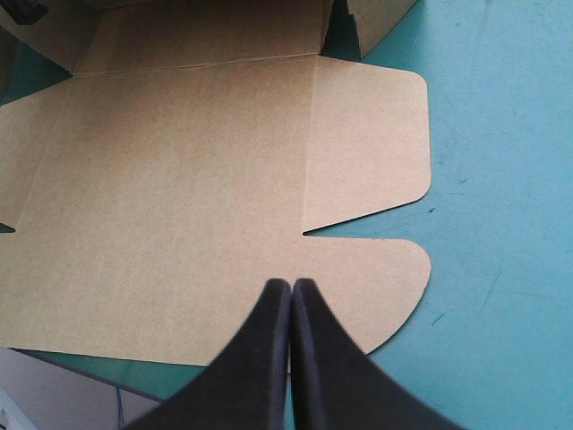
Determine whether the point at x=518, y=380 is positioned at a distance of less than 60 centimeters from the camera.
Yes.
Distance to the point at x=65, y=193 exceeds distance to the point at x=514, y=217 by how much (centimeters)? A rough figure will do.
About 9 centimeters further away.
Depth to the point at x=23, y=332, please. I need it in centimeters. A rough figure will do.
It's roughly 36 centimeters from the lens.
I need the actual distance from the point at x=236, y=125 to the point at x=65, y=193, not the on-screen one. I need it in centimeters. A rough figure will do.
They're about 17 centimeters apart.
